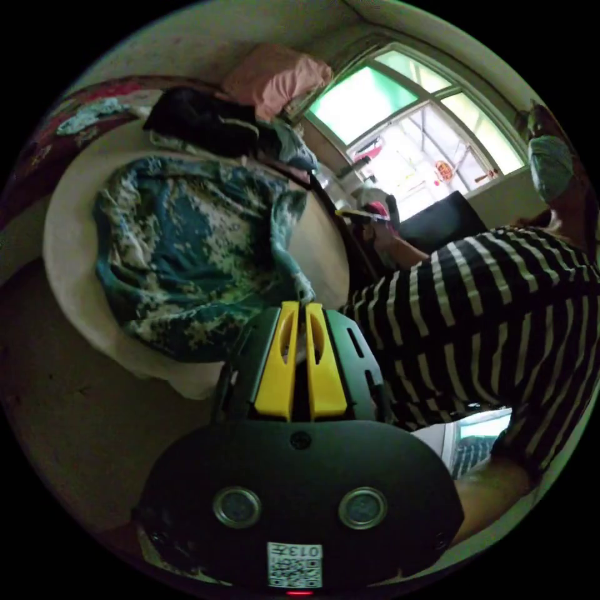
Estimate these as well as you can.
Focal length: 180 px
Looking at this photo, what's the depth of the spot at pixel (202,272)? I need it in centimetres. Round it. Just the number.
31
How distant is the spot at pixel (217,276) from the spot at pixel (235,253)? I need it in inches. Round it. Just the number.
3
